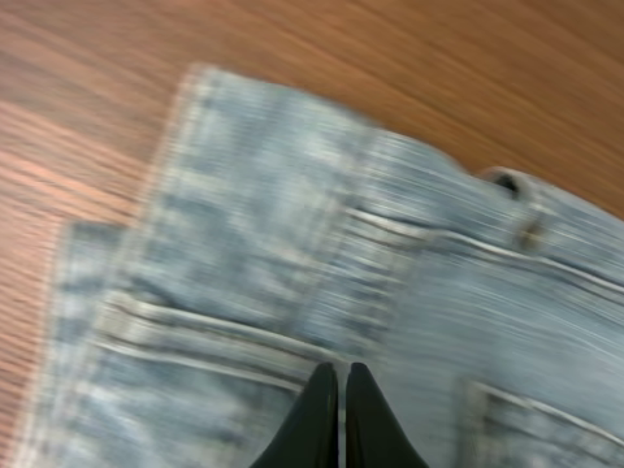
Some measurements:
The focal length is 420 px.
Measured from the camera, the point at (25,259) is 13.1 centimeters away.
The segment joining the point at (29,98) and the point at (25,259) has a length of 5.2 centimeters.
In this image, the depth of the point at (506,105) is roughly 17.4 centimeters.
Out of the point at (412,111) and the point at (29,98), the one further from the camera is the point at (412,111).
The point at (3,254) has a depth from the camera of 13.0 centimeters.
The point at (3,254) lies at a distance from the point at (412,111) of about 14.6 centimeters.
